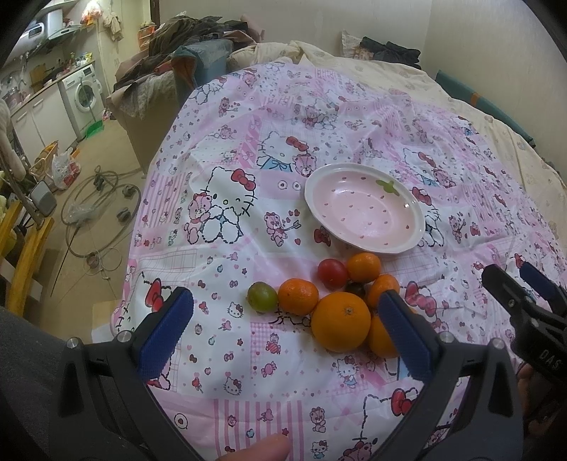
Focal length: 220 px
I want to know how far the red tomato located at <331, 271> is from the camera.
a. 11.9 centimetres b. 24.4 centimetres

b

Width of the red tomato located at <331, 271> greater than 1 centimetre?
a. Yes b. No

a

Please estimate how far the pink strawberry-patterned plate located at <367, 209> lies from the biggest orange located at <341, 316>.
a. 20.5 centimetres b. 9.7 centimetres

a

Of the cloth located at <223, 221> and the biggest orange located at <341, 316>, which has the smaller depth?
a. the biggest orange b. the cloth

a

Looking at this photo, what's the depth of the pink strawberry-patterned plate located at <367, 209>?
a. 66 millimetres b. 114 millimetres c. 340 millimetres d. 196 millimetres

c

